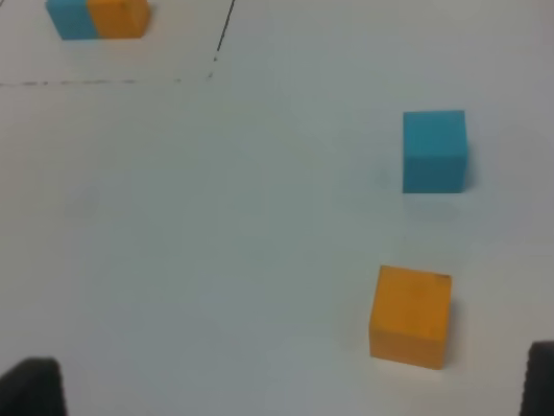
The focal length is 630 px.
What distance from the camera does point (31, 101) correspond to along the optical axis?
0.571 m

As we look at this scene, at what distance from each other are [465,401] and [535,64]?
291mm

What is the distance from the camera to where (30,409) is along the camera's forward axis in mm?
102

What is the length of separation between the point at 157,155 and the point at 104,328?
156 mm

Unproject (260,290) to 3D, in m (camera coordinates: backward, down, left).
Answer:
(-0.412, 0.054, 0.011)

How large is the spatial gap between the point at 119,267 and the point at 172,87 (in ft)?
0.622

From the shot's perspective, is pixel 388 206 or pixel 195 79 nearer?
pixel 388 206

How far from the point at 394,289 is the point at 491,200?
0.121 meters

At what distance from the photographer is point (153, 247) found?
0.448 meters

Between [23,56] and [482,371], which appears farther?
[23,56]

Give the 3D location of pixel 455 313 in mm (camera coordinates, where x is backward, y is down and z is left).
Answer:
(-383, 64, -108)

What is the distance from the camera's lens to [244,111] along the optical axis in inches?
20.67

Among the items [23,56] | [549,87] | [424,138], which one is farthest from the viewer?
[23,56]

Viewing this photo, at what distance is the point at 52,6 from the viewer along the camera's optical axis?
57.5 centimetres

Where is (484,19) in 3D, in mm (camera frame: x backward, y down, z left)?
(-555, -162, -178)

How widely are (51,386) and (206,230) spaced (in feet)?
1.117

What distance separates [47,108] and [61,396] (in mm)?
494

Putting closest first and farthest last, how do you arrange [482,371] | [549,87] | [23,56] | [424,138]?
[482,371]
[424,138]
[549,87]
[23,56]

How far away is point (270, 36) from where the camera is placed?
584 mm

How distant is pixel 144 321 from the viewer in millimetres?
409

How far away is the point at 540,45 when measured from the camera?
0.524m

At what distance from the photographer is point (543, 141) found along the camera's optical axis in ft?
1.506

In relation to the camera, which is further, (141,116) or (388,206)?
(141,116)
